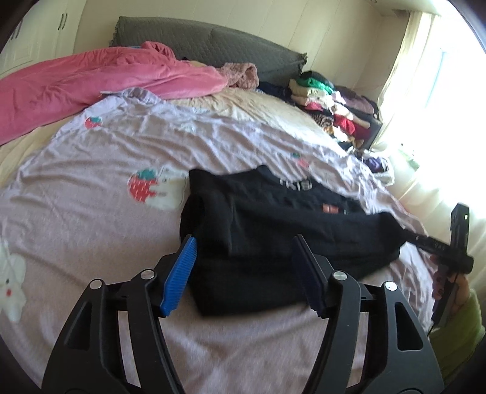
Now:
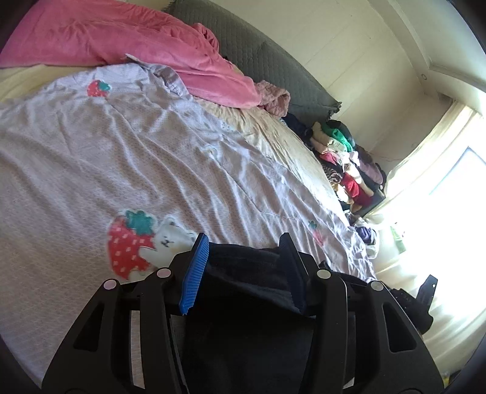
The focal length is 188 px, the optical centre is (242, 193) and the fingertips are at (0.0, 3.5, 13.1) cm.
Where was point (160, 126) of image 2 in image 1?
[146, 126]
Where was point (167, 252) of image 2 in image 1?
[167, 184]
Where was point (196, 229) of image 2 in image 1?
[184, 169]
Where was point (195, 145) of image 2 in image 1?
[173, 128]
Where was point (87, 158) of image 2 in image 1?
[105, 156]
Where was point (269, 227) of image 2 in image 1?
[247, 161]
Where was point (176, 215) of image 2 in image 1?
[169, 165]
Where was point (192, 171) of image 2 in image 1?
[175, 142]
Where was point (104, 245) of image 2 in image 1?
[127, 190]
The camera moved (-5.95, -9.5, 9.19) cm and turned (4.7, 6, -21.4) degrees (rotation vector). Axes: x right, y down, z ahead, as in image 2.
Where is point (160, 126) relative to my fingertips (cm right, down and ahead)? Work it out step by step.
Match in image 1: (146, 126)
Lens distortion: too large to triangulate
Depth ≈ 28.0 cm
Right of the camera ≈ -13.9 cm
Down from the camera ≈ -11.2 cm
From the fingertips = (right, down, depth) - fingertips = (-13.9, -11.2, 28.0) - (0.0, 3.5, 13.1) = (-13.9, -14.7, 14.9) cm
Between the fingers? no
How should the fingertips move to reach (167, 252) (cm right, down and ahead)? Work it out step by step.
Match in image 1: (167, 184)
Lens distortion: too large to triangulate
Depth ≈ 16.4 cm
Right of the camera ≈ -7.2 cm
Down from the camera ≈ 5.7 cm
From the fingertips = (right, down, depth) - fingertips = (-7.2, 5.7, 16.4) - (0.0, 3.5, 13.1) = (-7.2, 2.2, 3.3) cm
Between the fingers? no
